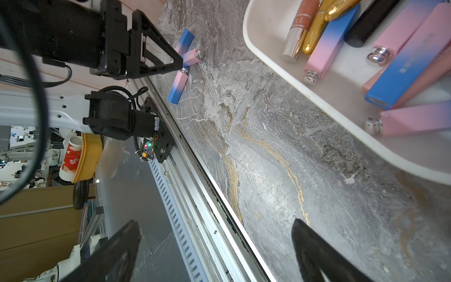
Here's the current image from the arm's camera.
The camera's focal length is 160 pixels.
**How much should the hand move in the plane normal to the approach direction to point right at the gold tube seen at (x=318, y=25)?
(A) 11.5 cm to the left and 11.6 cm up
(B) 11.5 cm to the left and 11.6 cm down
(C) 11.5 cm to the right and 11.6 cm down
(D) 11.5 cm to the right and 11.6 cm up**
D

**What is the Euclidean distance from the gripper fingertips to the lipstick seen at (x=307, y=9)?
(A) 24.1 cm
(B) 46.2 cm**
A

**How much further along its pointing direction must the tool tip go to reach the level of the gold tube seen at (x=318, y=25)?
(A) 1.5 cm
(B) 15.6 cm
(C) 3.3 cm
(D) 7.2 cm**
B

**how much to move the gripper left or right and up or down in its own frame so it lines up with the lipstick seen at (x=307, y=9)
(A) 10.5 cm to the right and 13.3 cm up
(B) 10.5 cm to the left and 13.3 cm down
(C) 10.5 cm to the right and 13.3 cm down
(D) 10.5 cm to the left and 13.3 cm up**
A

